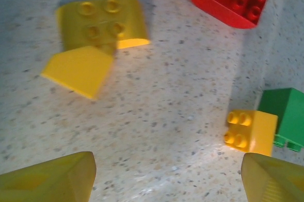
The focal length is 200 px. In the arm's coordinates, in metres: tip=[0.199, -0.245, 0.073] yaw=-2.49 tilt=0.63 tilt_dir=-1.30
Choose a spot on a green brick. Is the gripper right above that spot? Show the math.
Green brick: at (291, 116)
Spot straight below the gripper: (146, 142)
Offset right in the picture ≈ 0.103 m
Offset up in the picture ≈ 0.021 m
Picture right, in the arm's axes = (cos(yaw), sin(yaw)) = (cos(-2.49), sin(-2.49)) = (-0.795, -0.606)
Picture up, in the arm's axes = (-sin(yaw), cos(yaw)) = (0.606, -0.795)
Move = offset right * picture right + offset up * picture up = 0.103 * (-0.795, -0.606) + 0.021 * (0.606, -0.795) = (-0.069, -0.079) m
Target = tip + move = (0.199, -0.245) + (-0.069, -0.079) = (0.130, -0.324) m
Distance to move = sqrt((-0.069)^2 + (-0.079)^2) = 0.105 m
Lined up (within 0.02 m)? 0.105 >= 0.02, so no
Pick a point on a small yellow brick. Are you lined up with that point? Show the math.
Small yellow brick: at (250, 131)
Spot straight below the gripper: (146, 142)
Offset right in the picture ≈ 0.068 m
Offset up in the picture ≈ 0.010 m
Picture right, in the arm's axes = (cos(yaw), sin(yaw)) = (cos(-2.49), sin(-2.49)) = (-0.795, -0.606)
Picture up, in the arm's axes = (-sin(yaw), cos(yaw)) = (0.606, -0.795)
Move = offset right * picture right + offset up * picture up = 0.068 * (-0.795, -0.606) + 0.010 * (0.606, -0.795) = (-0.048, -0.049) m
Target = tip + move = (0.199, -0.245) + (-0.048, -0.049) = (0.151, -0.294) m
Distance to move = sqrt((-0.048)^2 + (-0.049)^2) = 0.069 m
Lined up (within 0.02 m)? 0.069 >= 0.02, so no
